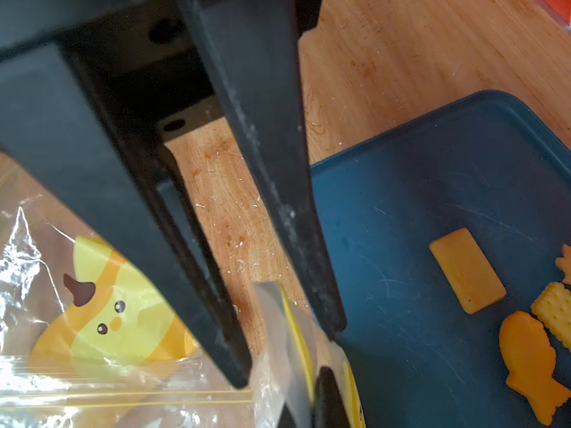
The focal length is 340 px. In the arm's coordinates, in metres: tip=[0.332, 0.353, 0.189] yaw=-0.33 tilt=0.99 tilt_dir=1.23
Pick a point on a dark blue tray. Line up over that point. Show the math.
Dark blue tray: at (475, 168)
Spot straight below the gripper: (309, 397)
Error right in the picture ≈ 0.152 m
Error up in the picture ≈ 0.175 m
Picture right, in the arm's axes = (cos(yaw), sin(yaw)) = (cos(-0.33), sin(-0.33)) = (0.946, -0.324)
Picture up, in the arm's axes = (-sin(yaw), cos(yaw)) = (0.324, 0.946)
Move = error right · picture right + error up · picture up = 0.152 · (0.946, -0.324) + 0.175 · (0.324, 0.946) = (0.200, 0.116) m
Goal = tip + move = (0.332, 0.353) + (0.200, 0.116) = (0.532, 0.469) m
Length of the move = √(0.200² + 0.116²) = 0.231 m
Lined up already (within 0.02 m)? 0.231 ≥ 0.02, so no
